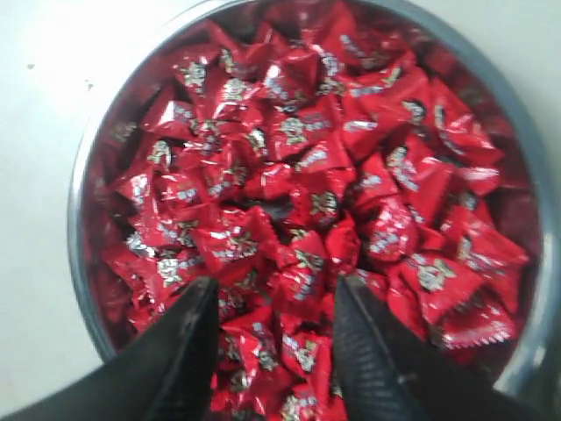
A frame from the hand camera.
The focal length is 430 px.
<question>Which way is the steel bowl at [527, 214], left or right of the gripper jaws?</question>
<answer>Right.</answer>
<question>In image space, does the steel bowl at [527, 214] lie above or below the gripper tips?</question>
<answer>The steel bowl at [527, 214] appears above the gripper tips in the picture.</answer>
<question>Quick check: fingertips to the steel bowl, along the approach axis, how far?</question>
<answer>61 millimeters.</answer>
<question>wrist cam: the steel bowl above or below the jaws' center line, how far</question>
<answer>1 millimeter up.</answer>
